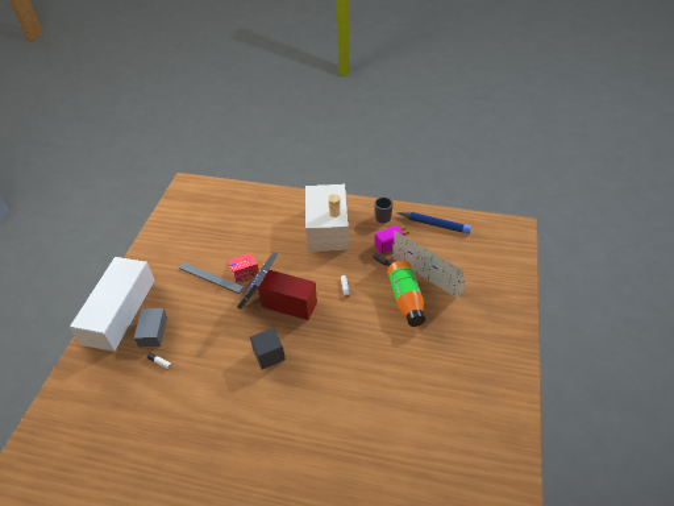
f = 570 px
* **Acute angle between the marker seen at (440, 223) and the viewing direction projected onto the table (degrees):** 67 deg
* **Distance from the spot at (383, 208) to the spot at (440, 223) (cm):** 11 centimeters
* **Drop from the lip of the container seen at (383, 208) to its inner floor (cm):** 4 centimeters
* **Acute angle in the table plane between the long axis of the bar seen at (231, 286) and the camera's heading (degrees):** 61 deg
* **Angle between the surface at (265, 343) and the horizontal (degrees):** 0 deg
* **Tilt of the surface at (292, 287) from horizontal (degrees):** 1 deg
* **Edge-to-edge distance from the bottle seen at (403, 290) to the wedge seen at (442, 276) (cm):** 1 centimeter
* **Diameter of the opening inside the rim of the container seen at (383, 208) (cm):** 3 centimeters
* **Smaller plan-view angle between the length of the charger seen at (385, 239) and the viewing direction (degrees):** 64 deg
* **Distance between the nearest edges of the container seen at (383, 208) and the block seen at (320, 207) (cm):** 6 centimeters
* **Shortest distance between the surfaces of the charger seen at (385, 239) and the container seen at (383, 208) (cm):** 4 centimeters
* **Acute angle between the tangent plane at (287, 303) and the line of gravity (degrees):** 0 deg
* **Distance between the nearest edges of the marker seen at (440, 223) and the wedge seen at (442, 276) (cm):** 8 centimeters
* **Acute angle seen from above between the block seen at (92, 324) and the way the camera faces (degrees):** 14 deg
